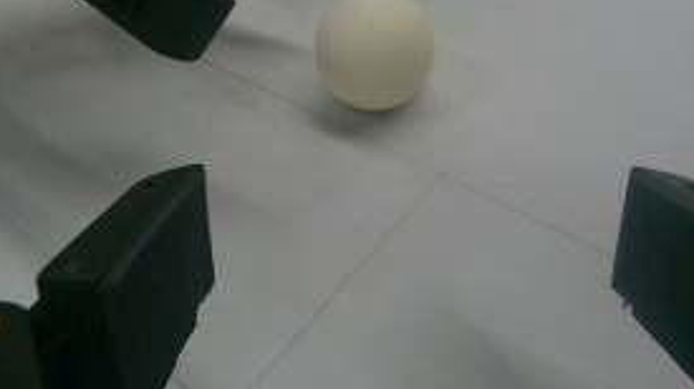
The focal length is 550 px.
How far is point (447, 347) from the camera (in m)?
0.14
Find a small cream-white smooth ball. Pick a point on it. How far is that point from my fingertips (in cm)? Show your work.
Where the fingertips would meet: pixel (405, 203), depth ≈ 11.2 cm
Small cream-white smooth ball: pixel (377, 31), depth ≈ 16.8 cm
Ahead = object depth − fingertip depth = 16.8 − 11.2 = 5.6 cm
Right of the fingertips ≈ -0.4 cm
Down from the fingertips ≈ -4.9 cm
Total distance = √(ahead² + right² + down²) = √(5.6² + (-0.4)² + (-4.9)²) = 7.5 cm
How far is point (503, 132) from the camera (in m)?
0.18
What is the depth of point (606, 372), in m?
0.13
